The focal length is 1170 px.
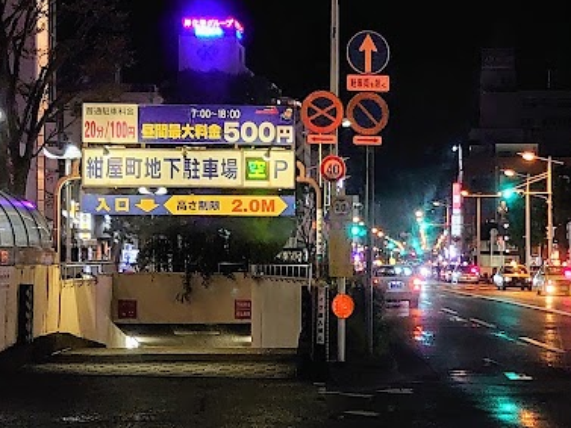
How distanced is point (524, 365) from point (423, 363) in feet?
5.82

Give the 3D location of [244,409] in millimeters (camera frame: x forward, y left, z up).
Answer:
(14442, 502, -2409)

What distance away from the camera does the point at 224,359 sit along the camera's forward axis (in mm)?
21482

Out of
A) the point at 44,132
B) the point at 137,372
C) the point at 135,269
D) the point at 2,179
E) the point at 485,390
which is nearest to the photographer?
the point at 485,390

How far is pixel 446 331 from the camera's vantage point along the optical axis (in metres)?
29.4

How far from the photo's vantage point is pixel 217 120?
2256 cm

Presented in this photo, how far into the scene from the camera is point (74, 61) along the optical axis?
31.4m

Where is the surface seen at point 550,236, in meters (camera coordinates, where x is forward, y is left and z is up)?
(73.41, -16.85, -1.44)

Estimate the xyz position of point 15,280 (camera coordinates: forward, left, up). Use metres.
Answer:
(19.93, 4.49, -1.12)

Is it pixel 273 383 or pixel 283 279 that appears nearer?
pixel 273 383

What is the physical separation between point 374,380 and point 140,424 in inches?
216

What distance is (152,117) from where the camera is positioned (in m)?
22.6

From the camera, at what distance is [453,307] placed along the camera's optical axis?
1721 inches

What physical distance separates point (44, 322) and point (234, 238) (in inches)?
535

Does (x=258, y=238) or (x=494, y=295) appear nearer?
(x=258, y=238)

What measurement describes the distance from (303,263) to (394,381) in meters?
13.1

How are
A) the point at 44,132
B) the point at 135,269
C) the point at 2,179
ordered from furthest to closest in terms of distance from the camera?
the point at 44,132 > the point at 135,269 > the point at 2,179

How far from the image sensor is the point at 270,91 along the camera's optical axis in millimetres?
76325

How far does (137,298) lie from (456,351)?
13.4 m

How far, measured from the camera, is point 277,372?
749 inches

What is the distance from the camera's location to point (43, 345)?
21.2 m

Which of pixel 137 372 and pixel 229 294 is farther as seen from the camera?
pixel 229 294

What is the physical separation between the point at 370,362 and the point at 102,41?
14.3 meters
